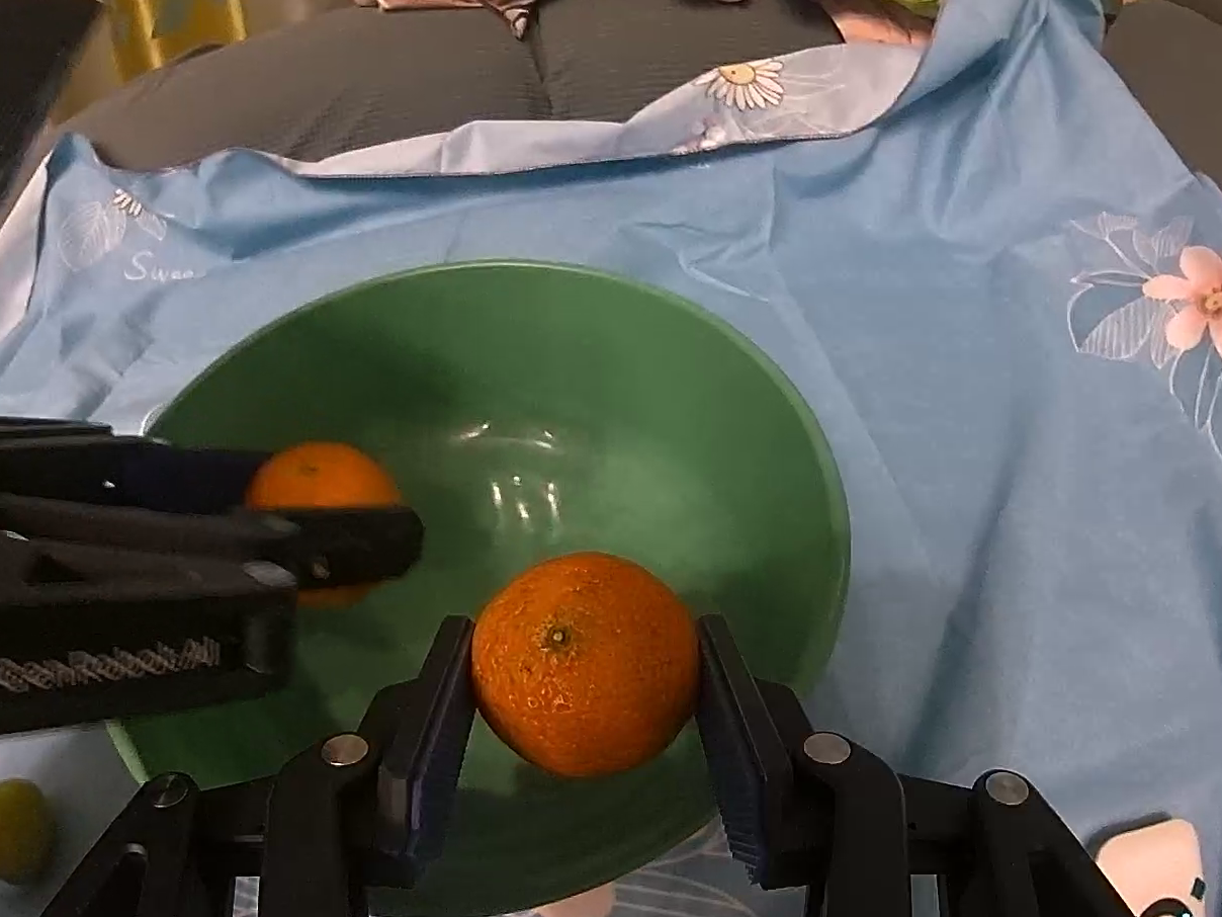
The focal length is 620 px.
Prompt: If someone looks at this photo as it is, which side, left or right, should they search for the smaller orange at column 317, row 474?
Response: Left.

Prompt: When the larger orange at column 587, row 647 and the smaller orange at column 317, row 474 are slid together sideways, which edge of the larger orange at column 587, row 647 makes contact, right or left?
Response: Left.

